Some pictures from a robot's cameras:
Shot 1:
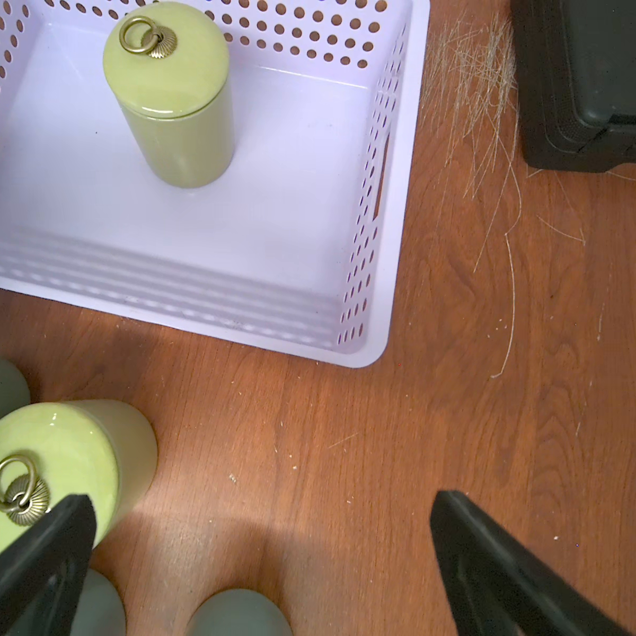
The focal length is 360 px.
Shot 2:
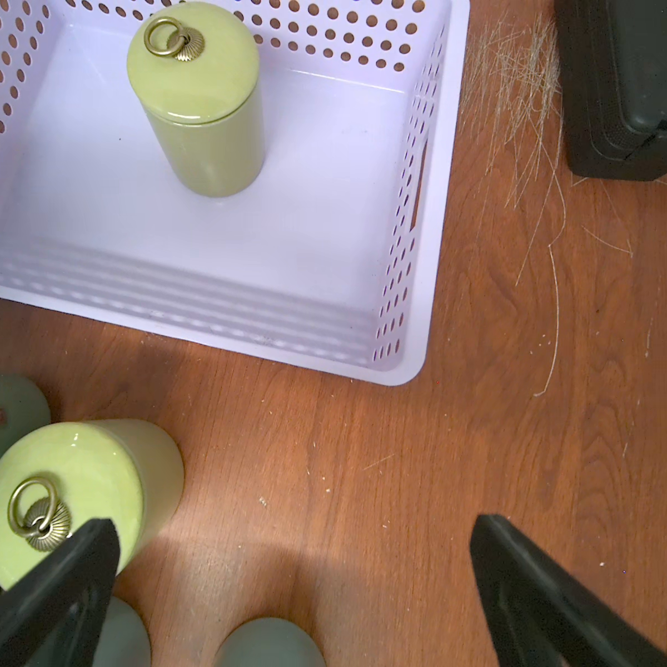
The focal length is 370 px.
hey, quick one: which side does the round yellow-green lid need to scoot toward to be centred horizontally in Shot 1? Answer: Right
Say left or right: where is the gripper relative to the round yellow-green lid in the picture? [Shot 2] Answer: Right
